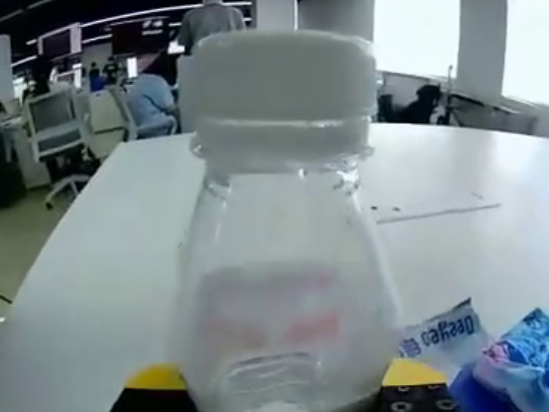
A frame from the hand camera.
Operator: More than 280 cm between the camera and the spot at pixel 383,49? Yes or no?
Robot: yes
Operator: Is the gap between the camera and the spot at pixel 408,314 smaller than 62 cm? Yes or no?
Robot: yes
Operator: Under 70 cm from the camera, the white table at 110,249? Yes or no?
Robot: yes
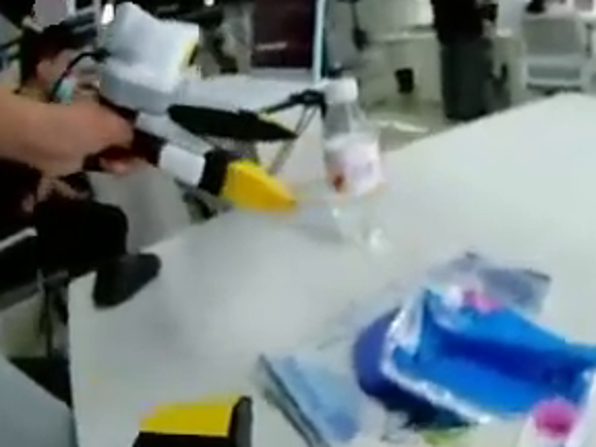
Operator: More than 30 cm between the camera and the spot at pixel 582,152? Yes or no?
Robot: yes
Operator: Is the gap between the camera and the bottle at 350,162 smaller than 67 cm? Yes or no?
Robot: yes
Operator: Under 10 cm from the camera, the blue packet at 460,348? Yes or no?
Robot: no
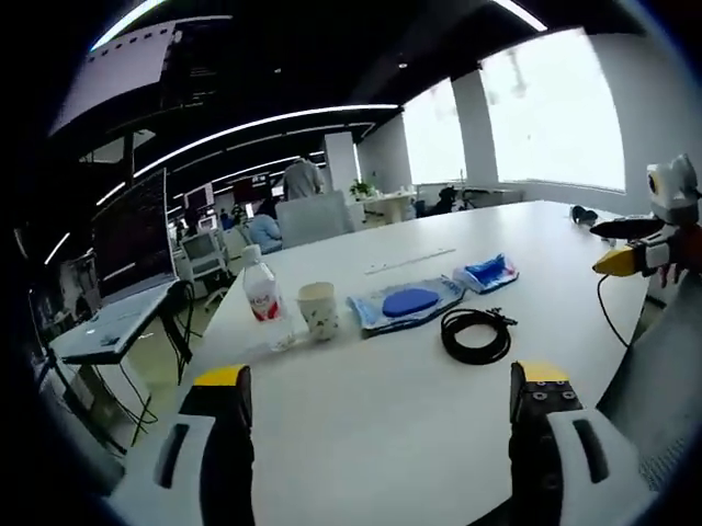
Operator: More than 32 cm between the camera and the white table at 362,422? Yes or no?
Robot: no
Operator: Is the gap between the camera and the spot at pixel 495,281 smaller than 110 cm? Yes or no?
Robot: yes
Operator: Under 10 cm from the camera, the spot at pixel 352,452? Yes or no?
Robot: no
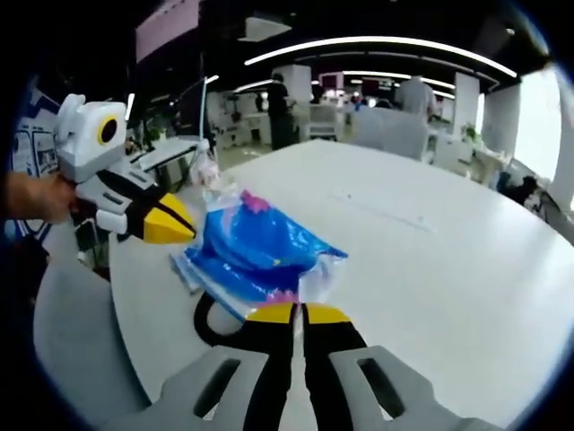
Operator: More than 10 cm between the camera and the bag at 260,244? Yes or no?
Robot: yes
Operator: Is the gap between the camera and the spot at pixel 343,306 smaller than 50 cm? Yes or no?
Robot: yes
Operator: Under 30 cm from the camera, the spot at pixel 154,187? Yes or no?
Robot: yes
